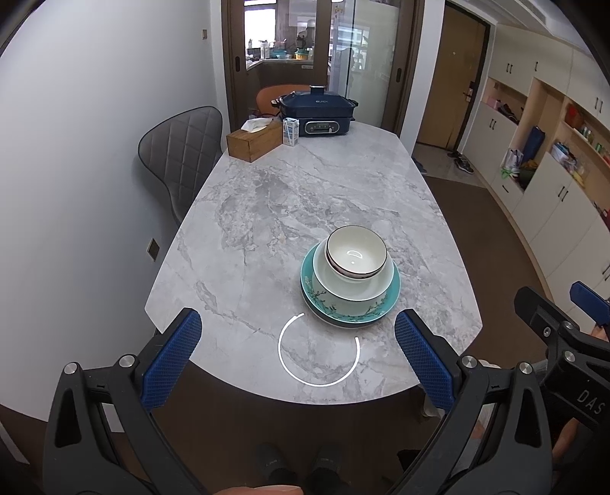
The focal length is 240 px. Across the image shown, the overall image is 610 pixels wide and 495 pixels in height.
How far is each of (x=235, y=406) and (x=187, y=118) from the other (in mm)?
1411

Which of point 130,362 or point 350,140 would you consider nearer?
point 130,362

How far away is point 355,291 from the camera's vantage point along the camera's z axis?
0.402 meters

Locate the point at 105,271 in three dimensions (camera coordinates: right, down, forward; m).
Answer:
(-0.782, 0.111, 0.721)

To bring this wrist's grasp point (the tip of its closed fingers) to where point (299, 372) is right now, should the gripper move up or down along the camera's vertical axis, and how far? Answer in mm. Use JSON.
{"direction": "down", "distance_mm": 196}

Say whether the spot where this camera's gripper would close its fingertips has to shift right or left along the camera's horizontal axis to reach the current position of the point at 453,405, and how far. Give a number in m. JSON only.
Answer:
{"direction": "right", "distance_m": 0.050}

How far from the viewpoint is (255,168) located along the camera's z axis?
795 millimetres

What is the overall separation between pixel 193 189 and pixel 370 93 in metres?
1.829

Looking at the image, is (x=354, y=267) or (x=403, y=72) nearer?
(x=354, y=267)

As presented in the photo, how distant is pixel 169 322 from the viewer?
42.5 centimetres

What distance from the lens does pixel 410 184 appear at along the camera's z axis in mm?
768

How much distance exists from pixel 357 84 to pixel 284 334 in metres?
2.208

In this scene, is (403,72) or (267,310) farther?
(403,72)

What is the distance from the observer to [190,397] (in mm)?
922

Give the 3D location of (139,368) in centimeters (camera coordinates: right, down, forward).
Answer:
(-5.9, 4.7, 6.4)

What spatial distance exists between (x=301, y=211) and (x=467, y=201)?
2.289m

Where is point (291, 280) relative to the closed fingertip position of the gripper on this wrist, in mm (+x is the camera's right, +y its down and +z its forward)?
(-12, 45, 376)

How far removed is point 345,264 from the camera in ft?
1.362

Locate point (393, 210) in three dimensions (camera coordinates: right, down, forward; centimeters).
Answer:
(29.0, -10.1, 66.8)

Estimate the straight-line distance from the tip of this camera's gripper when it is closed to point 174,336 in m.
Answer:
0.069

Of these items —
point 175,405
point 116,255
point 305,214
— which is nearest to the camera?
point 305,214

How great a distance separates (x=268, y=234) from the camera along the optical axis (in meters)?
0.591

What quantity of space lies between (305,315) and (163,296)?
32.1cm

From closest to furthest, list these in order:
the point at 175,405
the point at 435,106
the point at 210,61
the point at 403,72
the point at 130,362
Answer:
1. the point at 130,362
2. the point at 175,405
3. the point at 210,61
4. the point at 403,72
5. the point at 435,106

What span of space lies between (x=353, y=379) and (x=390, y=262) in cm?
23.4

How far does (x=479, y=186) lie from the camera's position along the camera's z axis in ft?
7.442

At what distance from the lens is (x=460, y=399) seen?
0.049 m
